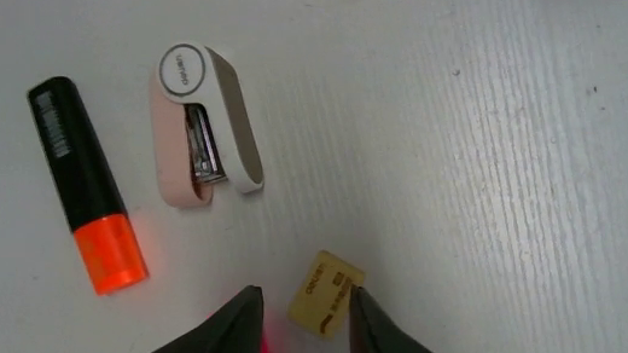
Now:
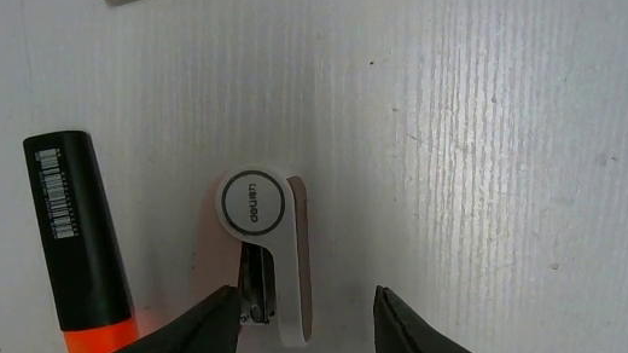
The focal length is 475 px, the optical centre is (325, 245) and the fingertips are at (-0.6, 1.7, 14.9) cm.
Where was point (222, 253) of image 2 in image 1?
[171, 121]
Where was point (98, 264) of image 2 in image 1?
[91, 170]
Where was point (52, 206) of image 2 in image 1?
[51, 134]
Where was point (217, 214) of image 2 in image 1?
[159, 86]
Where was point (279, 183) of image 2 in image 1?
[198, 49]
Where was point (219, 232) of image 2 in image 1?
[163, 102]
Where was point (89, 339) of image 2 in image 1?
[92, 232]
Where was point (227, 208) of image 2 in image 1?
[164, 79]
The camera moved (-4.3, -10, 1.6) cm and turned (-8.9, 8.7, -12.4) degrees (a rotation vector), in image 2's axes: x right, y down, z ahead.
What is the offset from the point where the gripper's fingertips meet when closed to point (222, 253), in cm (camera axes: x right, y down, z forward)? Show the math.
Match in image 1: (171, 121)
Lens distortion: small
With the camera's turn undone = (171, 121) rotated by (8.9, -8.7, 12.4) degrees = (118, -15)
Disparity in y = -15 - 253 = -268 px
Pixels from centre = -15 - 245 = -260 px
Depth = (focal length * move down - pixels from centre * move ahead) / disparity = (475 * (-10) - (-260) * 1.6) / (-268) = (-4750 - (-416)) / (-268) = -4334 / (-268) = 16.2 cm
Right of the camera = (x - centre x) * depth / focal length = (222 - 325) * 16.2 / 475 = -3.5 cm
Down from the camera = (y - centre y) * depth / focal length = (253 - 245) * 16.2 / 475 = 0.3 cm
From the fingertips = (right, down, depth) - fingertips = (-3.5, 0.3, 16.2) - (-0.6, 1.7, 14.9) = (-2.9, -1.4, 1.3) cm
Would the fingertips close on that exact spot? no
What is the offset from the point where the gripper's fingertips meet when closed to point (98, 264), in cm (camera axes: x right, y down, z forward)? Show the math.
Match in image 1: (91, 170)
Lens distortion: small
With the camera's turn undone = (91, 170) rotated by (8.9, -8.7, 12.4) degrees = (13, 16)
Disparity in y = 16 - 264 = -248 px
Pixels from centre = 16 - 245 = -229 px
Depth = (focal length * move down - pixels from centre * move ahead) / disparity = (475 * (-10) - (-229) * 1.6) / (-248) = (-4750 - (-366.4)) / (-248) = -4383.6 / (-248) = 17.7 cm
Right of the camera = (x - centre x) * depth / focal length = (98 - 325) * 17.7 / 475 = -8.5 cm
Down from the camera = (y - centre y) * depth / focal length = (264 - 245) * 17.7 / 475 = 0.7 cm
From the fingertips = (right, down, depth) - fingertips = (-8.5, 0.7, 17.7) - (-0.6, 1.7, 14.9) = (-7.9, -1.0, 2.8) cm
Would the fingertips close on that exact spot? no
